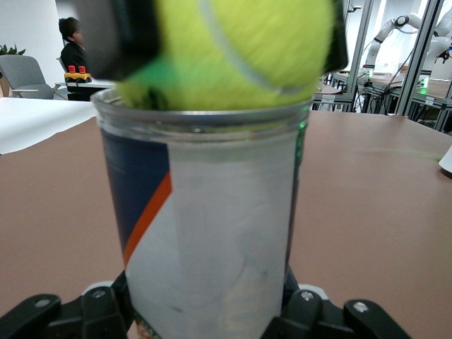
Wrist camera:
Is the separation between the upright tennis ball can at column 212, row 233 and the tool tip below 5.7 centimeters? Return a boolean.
false
